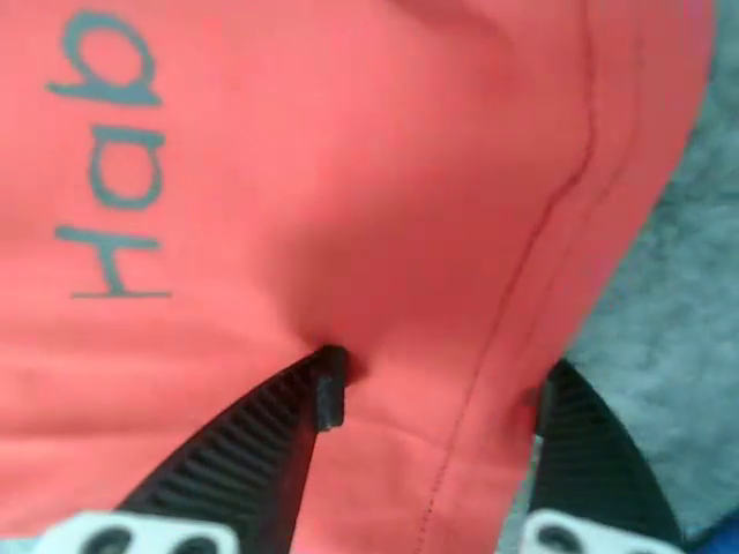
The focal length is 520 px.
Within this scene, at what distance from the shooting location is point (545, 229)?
9.3 cm

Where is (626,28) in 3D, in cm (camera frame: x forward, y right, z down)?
(7.4, 3.5, -3.6)

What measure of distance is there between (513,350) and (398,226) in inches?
1.45

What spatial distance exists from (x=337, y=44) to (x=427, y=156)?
0.074 feet

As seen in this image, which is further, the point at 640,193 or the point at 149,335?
the point at 149,335

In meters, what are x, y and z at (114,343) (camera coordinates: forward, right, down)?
(0.114, -0.058, 0.014)

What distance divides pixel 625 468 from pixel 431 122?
0.07 m

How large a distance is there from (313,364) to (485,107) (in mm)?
62

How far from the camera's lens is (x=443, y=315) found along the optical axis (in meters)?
0.11

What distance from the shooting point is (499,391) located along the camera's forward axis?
115mm

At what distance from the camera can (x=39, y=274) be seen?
10.4 centimetres

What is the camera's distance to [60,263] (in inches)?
4.07

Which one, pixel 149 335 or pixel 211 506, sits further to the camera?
pixel 149 335

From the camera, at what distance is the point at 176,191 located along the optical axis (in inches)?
3.81

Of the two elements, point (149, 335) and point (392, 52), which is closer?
point (392, 52)

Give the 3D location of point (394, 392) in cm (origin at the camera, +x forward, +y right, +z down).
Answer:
(12.2, 0.3, 2.7)

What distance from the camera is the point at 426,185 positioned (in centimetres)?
9.1

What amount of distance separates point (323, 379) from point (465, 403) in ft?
0.11

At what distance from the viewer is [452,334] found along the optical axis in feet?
0.36

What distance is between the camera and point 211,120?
8.9 cm
